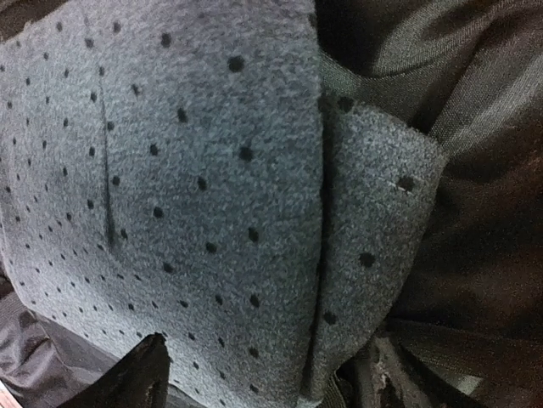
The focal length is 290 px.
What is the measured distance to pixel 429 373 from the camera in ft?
0.199

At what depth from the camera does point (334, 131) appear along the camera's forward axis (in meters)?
0.063

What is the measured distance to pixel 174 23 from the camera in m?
0.061

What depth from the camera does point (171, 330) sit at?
0.394 ft

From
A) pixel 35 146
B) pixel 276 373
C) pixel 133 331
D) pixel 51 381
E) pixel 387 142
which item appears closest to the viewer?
pixel 387 142

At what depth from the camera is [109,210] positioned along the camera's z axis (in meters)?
0.100

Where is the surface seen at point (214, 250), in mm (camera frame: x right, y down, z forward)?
(-15, 13, 85)

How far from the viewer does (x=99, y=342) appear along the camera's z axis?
6.33 inches

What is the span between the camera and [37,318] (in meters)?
0.220

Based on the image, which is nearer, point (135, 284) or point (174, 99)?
point (174, 99)

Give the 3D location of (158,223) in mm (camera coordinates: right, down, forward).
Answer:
(-36, 6, 92)

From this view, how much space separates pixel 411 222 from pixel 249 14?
61 mm

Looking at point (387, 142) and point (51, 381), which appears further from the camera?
point (51, 381)

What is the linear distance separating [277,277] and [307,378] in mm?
45

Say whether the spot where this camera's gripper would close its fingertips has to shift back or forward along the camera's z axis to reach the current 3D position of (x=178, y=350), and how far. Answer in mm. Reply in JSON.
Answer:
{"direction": "forward", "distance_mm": 32}

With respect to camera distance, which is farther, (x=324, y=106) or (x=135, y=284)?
(x=135, y=284)

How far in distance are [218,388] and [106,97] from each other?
129mm

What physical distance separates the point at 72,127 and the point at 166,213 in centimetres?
5.7

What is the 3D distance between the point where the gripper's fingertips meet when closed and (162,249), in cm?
5.1

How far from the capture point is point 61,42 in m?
0.081

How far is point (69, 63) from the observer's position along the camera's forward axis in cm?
8.5

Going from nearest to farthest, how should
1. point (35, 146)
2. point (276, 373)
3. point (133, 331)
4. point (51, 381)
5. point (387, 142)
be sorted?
point (387, 142) < point (276, 373) < point (35, 146) < point (133, 331) < point (51, 381)

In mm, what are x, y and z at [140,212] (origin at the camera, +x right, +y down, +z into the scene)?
(-43, 3, 94)

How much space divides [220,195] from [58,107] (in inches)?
3.40

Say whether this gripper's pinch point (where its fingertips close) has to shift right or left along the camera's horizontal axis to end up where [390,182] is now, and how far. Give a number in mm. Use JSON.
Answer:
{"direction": "right", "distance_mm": 28}

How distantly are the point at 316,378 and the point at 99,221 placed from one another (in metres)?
0.100

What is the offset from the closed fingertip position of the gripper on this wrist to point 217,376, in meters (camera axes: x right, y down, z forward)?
(-0.022, 0.024, 0.018)
